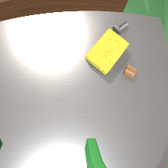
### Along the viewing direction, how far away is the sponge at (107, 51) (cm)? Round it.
34cm

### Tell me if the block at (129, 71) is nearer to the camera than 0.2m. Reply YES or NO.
NO

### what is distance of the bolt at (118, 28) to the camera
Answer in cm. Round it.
36cm

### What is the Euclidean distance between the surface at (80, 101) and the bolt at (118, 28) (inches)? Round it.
10in

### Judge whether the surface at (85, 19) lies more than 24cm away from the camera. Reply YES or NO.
YES

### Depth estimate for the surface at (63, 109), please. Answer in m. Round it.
0.35m

